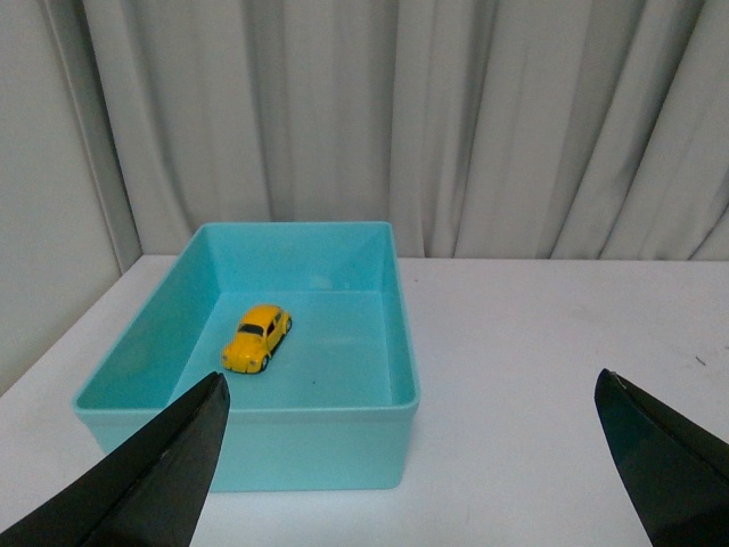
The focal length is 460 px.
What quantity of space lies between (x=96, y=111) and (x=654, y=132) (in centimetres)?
67.1

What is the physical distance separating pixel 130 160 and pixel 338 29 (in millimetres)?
298

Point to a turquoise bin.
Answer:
(400, 342)

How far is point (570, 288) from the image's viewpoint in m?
0.652

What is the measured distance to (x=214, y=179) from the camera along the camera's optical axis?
0.581 meters

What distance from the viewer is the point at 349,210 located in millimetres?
598

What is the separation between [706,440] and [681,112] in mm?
580

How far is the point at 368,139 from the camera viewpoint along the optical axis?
0.558 m

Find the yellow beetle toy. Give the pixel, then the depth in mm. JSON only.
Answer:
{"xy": [257, 337], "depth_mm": 459}

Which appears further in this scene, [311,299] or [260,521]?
[311,299]

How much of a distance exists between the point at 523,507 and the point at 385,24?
48.8 cm

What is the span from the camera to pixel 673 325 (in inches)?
22.35

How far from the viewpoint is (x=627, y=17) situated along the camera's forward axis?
486mm

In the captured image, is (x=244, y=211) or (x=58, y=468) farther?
(x=244, y=211)

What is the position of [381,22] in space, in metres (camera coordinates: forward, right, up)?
(0.493, 0.019, 0.281)

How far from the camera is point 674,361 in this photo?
1.633 feet

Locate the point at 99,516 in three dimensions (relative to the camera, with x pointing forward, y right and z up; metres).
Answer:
(0.061, -0.036, -0.032)

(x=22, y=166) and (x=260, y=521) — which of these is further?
(x=22, y=166)

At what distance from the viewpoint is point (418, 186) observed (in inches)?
22.40
